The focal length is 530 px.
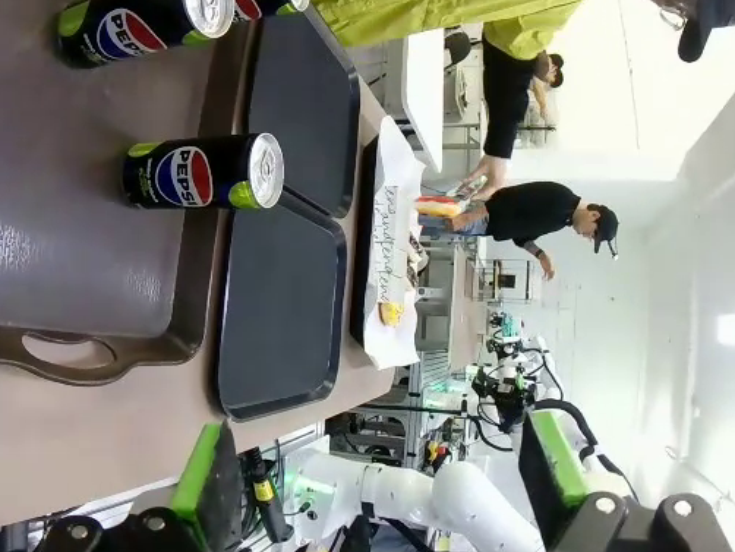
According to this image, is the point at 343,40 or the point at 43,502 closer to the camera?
the point at 43,502

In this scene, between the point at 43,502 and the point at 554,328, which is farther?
the point at 554,328

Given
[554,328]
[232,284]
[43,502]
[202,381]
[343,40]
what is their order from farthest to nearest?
1. [554,328]
2. [343,40]
3. [232,284]
4. [202,381]
5. [43,502]

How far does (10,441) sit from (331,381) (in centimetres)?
56.4

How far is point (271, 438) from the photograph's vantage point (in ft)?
2.091

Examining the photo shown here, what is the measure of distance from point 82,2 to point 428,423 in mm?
2691

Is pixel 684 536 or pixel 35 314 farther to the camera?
pixel 35 314

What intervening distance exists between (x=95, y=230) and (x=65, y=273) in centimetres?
4.2

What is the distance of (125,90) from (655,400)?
4.742 m

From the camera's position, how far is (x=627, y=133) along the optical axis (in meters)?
3.838

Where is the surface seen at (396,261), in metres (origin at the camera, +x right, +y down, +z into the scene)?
(0.053, -0.027, 0.985)

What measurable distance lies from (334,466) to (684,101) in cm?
381.0

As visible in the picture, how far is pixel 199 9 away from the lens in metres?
0.260

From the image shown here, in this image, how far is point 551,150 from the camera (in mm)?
4204

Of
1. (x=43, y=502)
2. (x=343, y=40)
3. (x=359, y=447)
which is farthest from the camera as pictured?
(x=359, y=447)

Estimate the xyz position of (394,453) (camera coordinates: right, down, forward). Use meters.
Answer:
(0.139, 0.930, 2.665)

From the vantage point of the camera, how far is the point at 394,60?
4.310 ft

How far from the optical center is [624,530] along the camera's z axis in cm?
8.7

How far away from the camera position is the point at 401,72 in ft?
4.311

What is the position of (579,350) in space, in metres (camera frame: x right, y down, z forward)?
(1.992, 0.707, 4.680)

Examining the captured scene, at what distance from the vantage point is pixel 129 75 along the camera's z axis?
0.361 meters

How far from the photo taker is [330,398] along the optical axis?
83.0cm

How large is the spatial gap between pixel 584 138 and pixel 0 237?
4462mm
